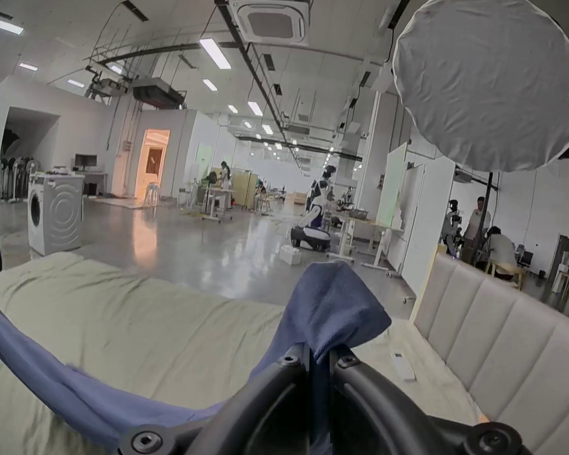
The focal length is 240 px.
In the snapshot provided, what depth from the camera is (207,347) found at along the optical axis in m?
0.64

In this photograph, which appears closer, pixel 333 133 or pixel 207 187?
pixel 207 187

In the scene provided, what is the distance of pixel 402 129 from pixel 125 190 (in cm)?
840.9

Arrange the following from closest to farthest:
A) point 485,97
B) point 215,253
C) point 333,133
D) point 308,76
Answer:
point 485,97 < point 215,253 < point 308,76 < point 333,133

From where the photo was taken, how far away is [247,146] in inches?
292.44

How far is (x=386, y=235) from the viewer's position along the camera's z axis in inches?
163.15

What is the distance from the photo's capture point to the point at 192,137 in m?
6.61

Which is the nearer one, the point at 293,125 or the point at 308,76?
the point at 308,76

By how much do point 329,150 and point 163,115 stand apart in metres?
5.42

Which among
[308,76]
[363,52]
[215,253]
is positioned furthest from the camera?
[308,76]

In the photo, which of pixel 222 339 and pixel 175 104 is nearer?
pixel 222 339

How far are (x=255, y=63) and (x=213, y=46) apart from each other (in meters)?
2.42

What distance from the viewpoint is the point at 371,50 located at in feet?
12.47

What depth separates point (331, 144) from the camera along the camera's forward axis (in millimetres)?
7428

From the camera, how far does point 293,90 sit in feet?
23.08

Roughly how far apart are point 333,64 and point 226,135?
397.0 cm

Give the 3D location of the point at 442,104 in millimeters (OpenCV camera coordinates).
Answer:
(652, -550, 786)

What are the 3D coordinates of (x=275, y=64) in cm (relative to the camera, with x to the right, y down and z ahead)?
(-43.9, -490.4, 617.4)

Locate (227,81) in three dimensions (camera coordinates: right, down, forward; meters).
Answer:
(-1.942, -4.646, 6.639)

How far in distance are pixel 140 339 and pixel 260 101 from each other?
786.5 centimetres

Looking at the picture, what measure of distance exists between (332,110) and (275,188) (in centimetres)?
322.2

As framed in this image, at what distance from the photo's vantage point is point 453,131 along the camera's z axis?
820 mm

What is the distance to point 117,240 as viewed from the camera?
302.1cm
